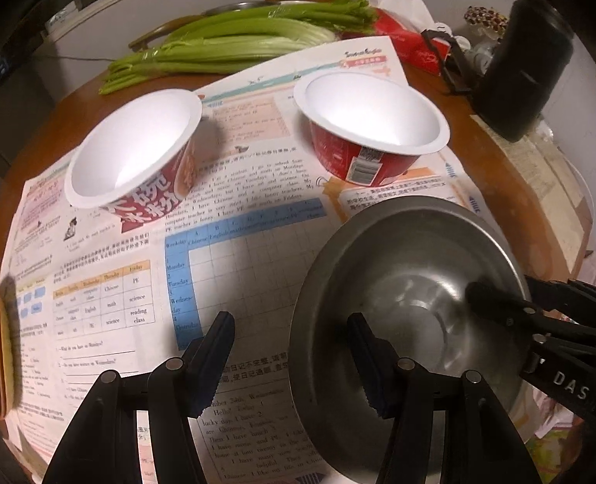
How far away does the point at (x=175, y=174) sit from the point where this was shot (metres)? The camera is 0.125m from the point at (x=175, y=174).
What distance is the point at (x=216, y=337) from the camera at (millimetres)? Approximately 88mm.
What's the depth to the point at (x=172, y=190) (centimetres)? Somewhere near 13.4cm.
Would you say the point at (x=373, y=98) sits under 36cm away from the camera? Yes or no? Yes.
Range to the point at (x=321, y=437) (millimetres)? The point at (x=321, y=437) sits about 65mm away.
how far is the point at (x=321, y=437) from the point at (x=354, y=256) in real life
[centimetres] I'd say 7.7cm.
